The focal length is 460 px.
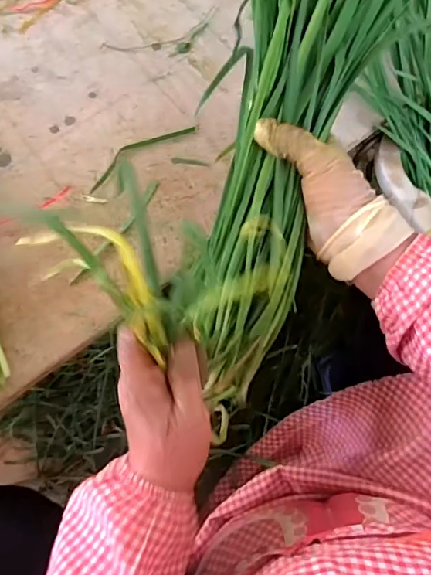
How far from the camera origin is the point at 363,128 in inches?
18.49

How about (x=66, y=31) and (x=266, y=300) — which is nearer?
(x=266, y=300)

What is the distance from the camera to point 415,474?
355 millimetres

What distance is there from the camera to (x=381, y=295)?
12.83 inches

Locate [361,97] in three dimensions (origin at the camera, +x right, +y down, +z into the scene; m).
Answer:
(0.152, -0.198, 0.464)

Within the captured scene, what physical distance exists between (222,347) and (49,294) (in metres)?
0.189

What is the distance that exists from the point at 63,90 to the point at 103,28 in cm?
9.6

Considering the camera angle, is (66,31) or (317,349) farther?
(317,349)

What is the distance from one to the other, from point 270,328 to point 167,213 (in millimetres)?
169

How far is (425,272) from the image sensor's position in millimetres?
302

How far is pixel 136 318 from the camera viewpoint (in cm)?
27.8

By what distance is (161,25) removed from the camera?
1.737 feet

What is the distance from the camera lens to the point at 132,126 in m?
0.493

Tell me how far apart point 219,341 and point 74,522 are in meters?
0.153

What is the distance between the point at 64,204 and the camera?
0.469 metres

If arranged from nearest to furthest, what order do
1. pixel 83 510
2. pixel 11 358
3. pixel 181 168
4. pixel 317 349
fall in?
pixel 83 510, pixel 11 358, pixel 181 168, pixel 317 349

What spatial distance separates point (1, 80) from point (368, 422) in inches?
21.04

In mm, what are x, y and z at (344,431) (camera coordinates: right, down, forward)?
(120, 132, 437)

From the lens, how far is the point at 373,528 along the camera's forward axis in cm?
30.8

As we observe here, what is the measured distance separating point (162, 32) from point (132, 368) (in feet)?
1.392

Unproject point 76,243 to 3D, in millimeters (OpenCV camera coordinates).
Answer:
(-78, -25, 259)

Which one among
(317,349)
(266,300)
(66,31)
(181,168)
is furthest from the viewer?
(317,349)

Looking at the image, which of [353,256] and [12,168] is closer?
[353,256]
